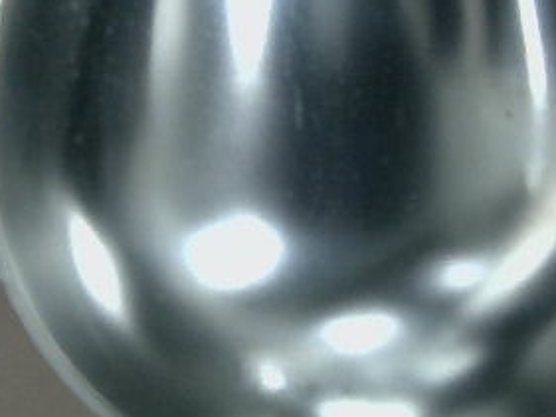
> I need the actual distance from the spot at pixel (386, 412) to the spot at pixel (72, 212), not the on-screen one. Give it in mm. Roughly is fine. Number only.
57
> I want to know how far the spot at pixel (119, 139) is from the camera. Give it in mm. Roughly is fine. Number only.
145
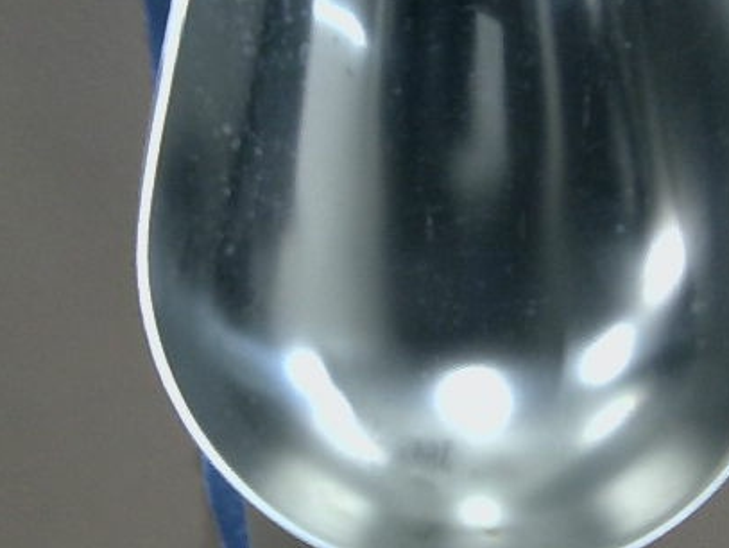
> I need the actual distance from the spot at pixel (95, 22) to the spot at pixel (570, 496), not the on-screen one. Give it in mm. Roughly is fine. Number only.
187
> I want to know how far the spot at pixel (13, 276) is from the camera. Give it in mm. Roughly is fine. Number only.
243
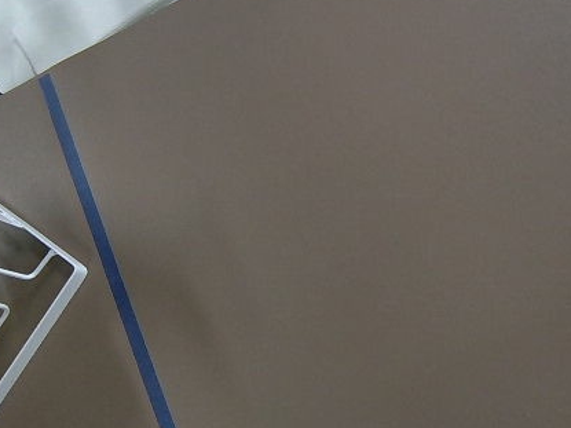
> I need the actual distance from the spot at pixel (165, 238) to the spot at pixel (566, 156), not the on-screen one. Give it in mm. Roughly is fine. Number only.
268
> I want to know how far the spot at pixel (562, 344) is from the camera. Give it in mm. Roughly is fine. Number only.
362
